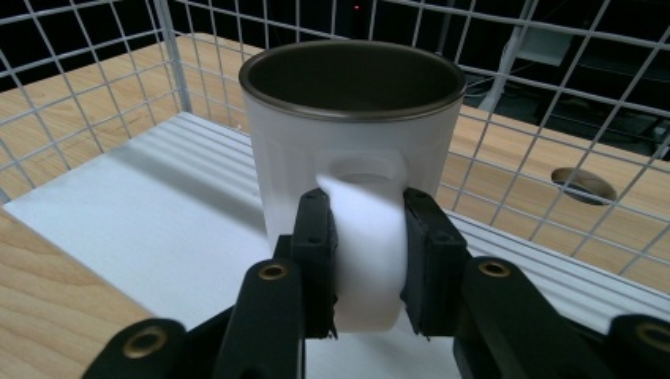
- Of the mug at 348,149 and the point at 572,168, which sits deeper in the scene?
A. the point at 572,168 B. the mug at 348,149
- A
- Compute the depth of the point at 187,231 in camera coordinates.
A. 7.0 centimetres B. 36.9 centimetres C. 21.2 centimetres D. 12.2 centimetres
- C
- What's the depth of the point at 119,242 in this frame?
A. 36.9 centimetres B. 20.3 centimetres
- B
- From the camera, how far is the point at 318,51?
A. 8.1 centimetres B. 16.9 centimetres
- B
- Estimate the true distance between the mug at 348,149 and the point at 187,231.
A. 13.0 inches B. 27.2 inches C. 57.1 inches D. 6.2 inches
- D
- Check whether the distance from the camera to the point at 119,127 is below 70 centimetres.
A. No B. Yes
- B
